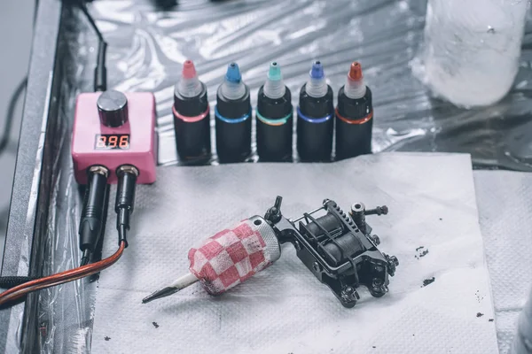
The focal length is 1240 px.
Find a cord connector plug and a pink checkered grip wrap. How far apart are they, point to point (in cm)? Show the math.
Cord connector plug: at (125, 198), depth ≈ 86.1 cm
Pink checkered grip wrap: at (229, 257), depth ≈ 81.9 cm
Difference across the image ≈ 8.3 cm
Depth difference = 86.1 - 81.9 = 4.2 cm
Straight-line distance = √(difference across the image² + depth difference²) = √(8.3² + 4.2²) = 9.3 cm
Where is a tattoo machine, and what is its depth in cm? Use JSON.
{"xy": [313, 246], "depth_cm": 83.1}
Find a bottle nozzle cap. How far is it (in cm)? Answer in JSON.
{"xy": [189, 80], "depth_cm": 86.6}
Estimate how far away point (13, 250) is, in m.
0.826
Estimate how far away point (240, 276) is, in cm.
82.5
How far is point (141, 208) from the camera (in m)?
0.881
